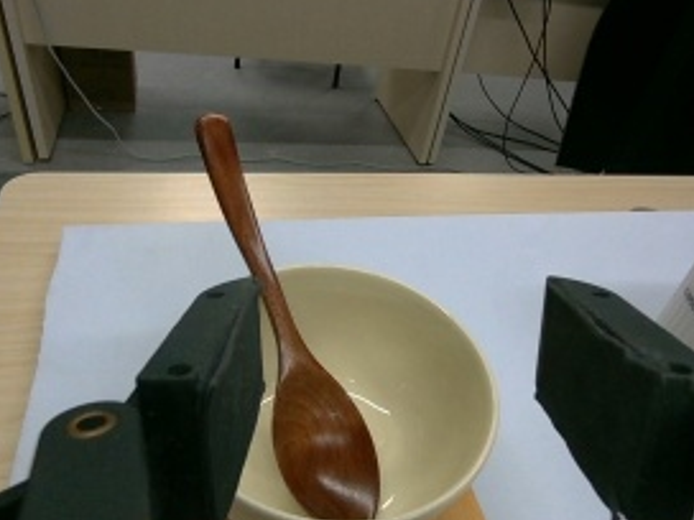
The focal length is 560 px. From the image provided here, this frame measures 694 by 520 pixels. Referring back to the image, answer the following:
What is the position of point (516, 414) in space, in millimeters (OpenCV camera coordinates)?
(89, 81, 287)

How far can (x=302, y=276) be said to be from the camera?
247 mm

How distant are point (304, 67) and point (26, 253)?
7.473ft

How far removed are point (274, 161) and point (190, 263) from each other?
4.925 feet

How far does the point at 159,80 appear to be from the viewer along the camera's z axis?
2161 mm

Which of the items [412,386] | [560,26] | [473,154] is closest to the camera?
[412,386]

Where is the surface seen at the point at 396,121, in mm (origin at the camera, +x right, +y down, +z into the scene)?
(189, -526, 2115)

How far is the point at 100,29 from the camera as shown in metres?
1.426

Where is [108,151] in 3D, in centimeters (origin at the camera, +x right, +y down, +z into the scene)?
(-72.5, -32.9, 170.1)

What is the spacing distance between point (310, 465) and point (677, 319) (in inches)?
7.68

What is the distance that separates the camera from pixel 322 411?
220mm

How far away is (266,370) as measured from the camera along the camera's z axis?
0.249 m

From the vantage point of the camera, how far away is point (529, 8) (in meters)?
1.632

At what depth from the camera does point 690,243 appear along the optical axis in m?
0.451

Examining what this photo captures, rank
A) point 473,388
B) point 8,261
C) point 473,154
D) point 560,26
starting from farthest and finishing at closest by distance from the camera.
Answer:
point 473,154
point 560,26
point 8,261
point 473,388

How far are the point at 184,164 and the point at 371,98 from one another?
3.098 ft

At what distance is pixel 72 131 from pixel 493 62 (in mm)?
1339

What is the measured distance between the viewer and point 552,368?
9.6 centimetres

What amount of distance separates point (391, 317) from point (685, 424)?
0.184m

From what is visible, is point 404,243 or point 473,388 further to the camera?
point 404,243

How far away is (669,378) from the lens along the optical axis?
0.068 metres

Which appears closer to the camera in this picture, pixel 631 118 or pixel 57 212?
pixel 57 212

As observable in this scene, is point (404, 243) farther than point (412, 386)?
Yes
